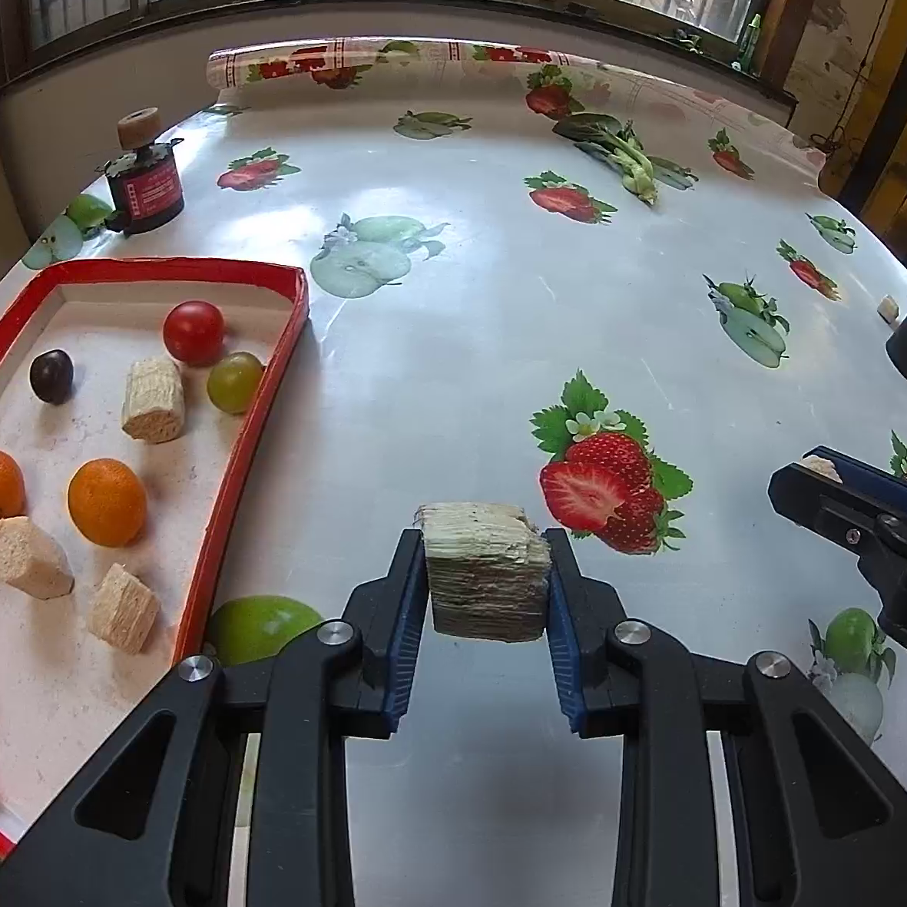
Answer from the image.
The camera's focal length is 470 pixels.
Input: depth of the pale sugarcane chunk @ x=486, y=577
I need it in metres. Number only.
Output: 0.098
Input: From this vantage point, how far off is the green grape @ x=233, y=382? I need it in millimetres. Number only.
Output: 183
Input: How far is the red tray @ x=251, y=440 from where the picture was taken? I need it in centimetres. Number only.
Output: 16.9
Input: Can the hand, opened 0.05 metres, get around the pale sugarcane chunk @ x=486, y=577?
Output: Yes.
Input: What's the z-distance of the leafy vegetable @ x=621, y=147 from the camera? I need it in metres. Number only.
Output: 0.413
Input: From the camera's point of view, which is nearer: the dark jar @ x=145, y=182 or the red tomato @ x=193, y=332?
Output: red tomato
